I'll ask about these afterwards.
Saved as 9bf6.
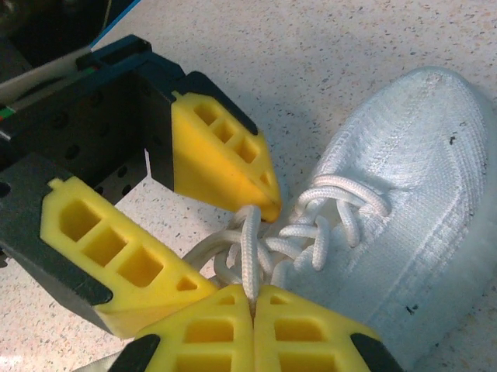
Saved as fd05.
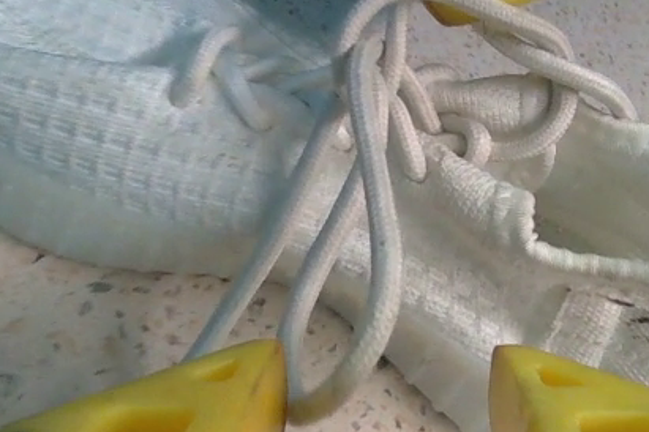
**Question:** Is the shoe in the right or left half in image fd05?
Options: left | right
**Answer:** left

